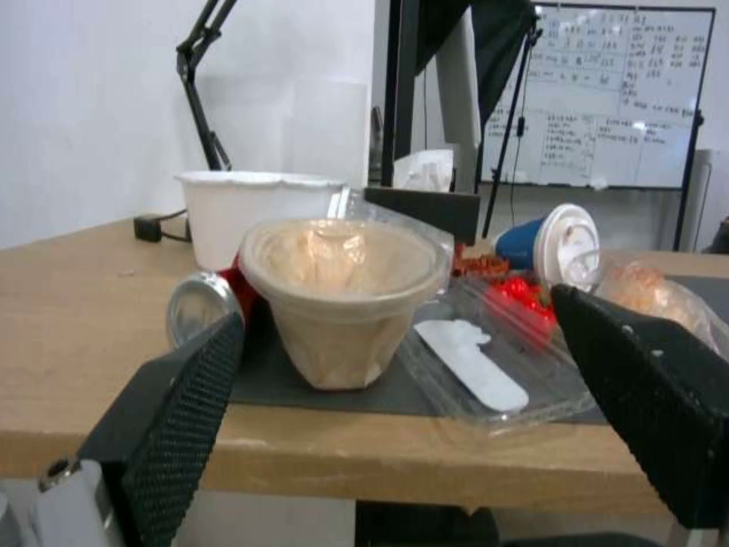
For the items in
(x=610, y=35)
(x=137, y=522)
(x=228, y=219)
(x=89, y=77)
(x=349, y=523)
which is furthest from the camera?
(x=610, y=35)

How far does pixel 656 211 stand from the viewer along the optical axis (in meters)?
2.96

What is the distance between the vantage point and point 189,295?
0.23 metres

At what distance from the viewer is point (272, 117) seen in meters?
0.79

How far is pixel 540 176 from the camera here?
8.427 feet

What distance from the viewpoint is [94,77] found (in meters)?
0.76

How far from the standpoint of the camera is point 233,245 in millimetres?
426

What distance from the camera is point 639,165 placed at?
258.6 cm

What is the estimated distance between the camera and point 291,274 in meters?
0.31

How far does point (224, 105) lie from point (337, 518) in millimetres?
789

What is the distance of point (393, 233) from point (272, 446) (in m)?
0.19

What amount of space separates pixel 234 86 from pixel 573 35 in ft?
8.04

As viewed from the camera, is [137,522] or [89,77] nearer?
[137,522]

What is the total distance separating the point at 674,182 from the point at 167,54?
3.20 meters

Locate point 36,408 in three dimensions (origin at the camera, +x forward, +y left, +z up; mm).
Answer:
(204, 182, -56)

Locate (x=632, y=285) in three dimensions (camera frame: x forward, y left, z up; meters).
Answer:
(0.316, -0.228, -0.008)

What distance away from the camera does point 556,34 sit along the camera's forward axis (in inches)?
94.36

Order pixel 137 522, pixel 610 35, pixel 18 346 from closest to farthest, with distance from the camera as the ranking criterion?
1. pixel 137 522
2. pixel 18 346
3. pixel 610 35

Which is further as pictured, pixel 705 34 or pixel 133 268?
pixel 705 34

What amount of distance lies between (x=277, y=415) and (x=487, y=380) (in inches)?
5.50

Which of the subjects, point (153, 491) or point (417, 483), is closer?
point (153, 491)

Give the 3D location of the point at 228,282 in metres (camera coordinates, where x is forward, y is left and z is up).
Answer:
(0.248, 0.090, -0.005)

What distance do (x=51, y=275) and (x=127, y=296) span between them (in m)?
0.12
